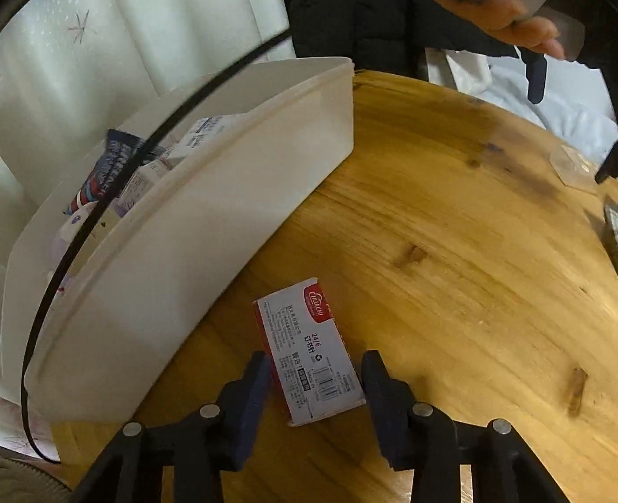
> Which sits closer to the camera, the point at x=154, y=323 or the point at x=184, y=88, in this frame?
the point at x=154, y=323
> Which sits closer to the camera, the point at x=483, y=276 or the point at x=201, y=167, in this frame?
the point at x=201, y=167
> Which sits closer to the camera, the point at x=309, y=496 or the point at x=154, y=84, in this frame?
the point at x=309, y=496
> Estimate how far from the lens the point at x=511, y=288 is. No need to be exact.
13 cm
